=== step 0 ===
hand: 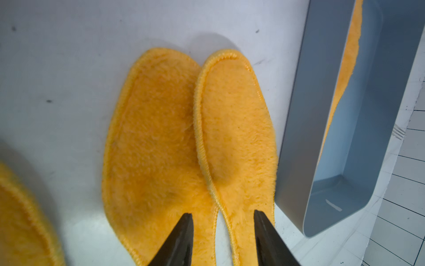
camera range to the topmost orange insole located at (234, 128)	4.4 inches.
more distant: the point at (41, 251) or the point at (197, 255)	The point at (197, 255).
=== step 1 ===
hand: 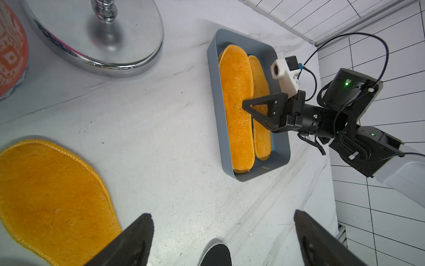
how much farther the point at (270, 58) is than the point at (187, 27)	3.6 inches.
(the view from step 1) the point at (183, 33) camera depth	10.7 inches.
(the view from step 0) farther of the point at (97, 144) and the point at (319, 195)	The point at (319, 195).
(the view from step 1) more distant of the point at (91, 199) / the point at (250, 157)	The point at (250, 157).
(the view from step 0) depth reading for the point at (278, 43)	4.9 inches.
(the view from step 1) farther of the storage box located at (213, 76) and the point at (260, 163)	The point at (260, 163).
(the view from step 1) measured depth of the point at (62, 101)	6.9 inches.
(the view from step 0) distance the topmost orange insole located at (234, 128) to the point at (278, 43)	3.1 inches.
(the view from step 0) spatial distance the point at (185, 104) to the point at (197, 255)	4.5 inches.
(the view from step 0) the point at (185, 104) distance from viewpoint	3.8 inches.
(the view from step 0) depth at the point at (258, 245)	3.2 inches.
